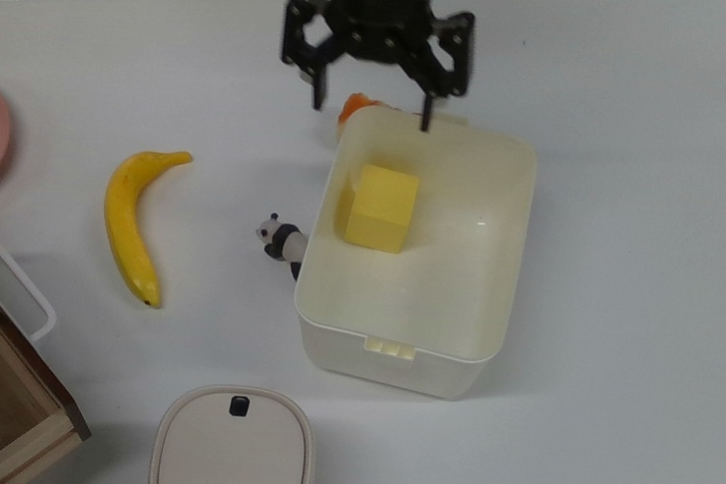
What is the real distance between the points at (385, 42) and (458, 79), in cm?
6.4
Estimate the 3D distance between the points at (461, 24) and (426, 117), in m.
0.087
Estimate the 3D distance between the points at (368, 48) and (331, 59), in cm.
3.2
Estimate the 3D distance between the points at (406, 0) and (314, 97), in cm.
14.0
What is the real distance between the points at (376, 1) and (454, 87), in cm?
10.3
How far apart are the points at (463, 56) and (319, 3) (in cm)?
11.6
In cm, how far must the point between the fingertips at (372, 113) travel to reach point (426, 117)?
5.1
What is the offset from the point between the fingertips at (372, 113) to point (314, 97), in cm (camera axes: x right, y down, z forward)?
-4.9, -1.1, -0.9
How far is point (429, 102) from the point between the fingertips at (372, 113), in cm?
5.9
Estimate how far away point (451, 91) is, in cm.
69.1
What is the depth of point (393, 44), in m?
0.662
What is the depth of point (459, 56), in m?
0.662
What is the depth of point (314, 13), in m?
0.679
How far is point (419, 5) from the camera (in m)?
0.633
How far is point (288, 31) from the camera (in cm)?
69.0
